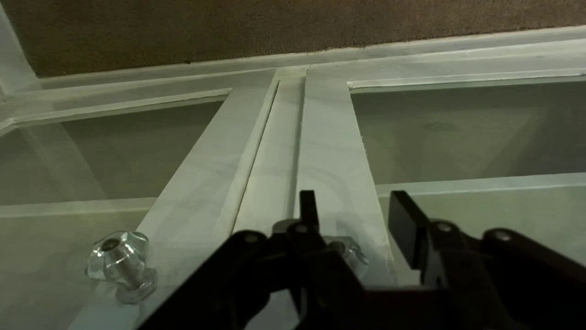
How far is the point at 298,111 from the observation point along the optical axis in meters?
0.41

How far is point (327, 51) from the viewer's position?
61.6 centimetres

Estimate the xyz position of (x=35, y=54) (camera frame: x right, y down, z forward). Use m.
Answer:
(-0.501, -0.218, 0.649)

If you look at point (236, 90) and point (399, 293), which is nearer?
point (399, 293)

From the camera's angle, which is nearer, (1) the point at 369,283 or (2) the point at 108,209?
(1) the point at 369,283

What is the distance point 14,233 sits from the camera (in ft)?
1.16

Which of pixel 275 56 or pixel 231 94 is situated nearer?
pixel 231 94

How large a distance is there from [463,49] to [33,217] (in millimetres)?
629

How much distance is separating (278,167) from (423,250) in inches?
7.28

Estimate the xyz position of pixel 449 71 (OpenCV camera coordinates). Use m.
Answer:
(0.216, -0.134, 0.472)

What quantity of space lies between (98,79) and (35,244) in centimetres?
38.5

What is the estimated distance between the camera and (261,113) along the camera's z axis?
389 millimetres

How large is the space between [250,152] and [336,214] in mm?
131

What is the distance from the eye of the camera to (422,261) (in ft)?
0.43

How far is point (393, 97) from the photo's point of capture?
0.52 meters

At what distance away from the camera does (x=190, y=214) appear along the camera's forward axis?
235 millimetres

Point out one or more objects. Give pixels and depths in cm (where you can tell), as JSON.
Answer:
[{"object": "glass knob", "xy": [353, 257]}, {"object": "cabinet door", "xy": [331, 151], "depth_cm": 28.7}]

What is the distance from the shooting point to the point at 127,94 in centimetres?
54.2
